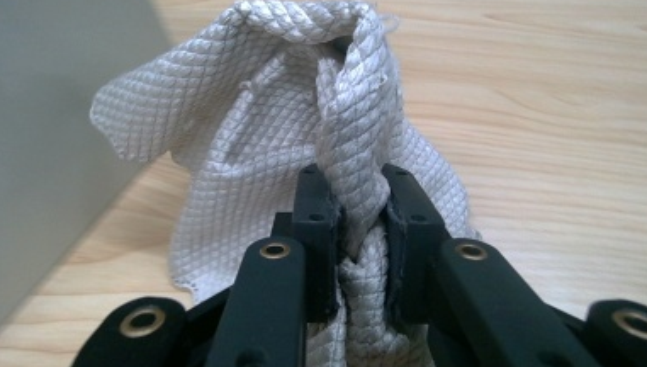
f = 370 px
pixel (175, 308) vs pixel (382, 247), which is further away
Farther: pixel (382, 247)
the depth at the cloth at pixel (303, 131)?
It's about 4.1in away.
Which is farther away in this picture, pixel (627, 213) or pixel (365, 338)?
Pixel (627, 213) is the farther one.
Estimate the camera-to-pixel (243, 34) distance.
3.7in.
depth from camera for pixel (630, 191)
5.4in, roughly.
